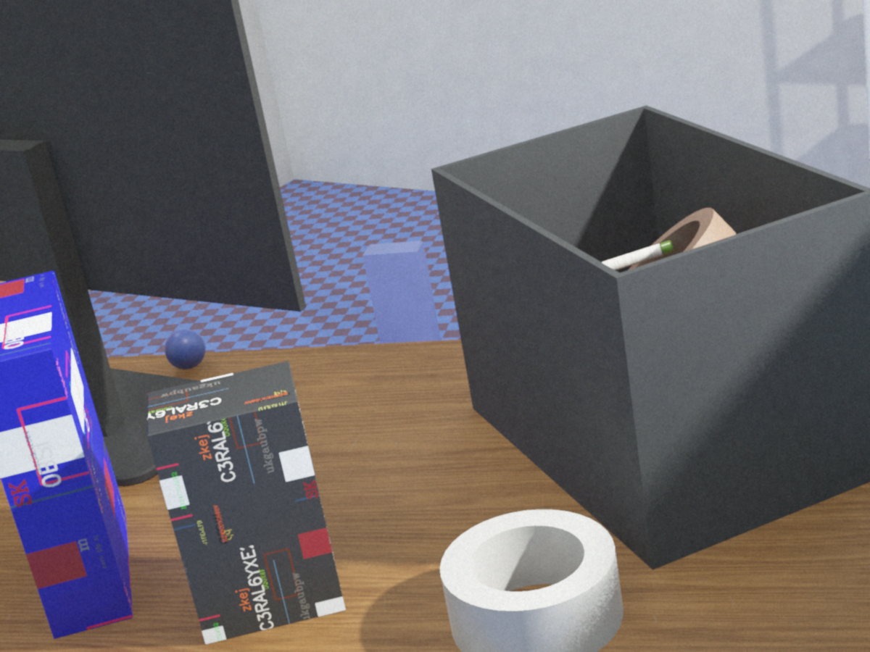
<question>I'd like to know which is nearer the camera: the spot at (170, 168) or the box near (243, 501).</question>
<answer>the box near (243, 501)</answer>
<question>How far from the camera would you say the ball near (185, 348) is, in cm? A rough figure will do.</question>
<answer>142 centimeters</answer>
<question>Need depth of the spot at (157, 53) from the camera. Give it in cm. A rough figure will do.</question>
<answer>111 centimeters</answer>
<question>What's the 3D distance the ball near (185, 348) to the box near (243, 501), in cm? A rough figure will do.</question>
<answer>46 centimeters</answer>
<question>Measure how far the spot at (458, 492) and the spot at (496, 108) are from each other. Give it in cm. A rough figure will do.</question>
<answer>320 centimeters</answer>
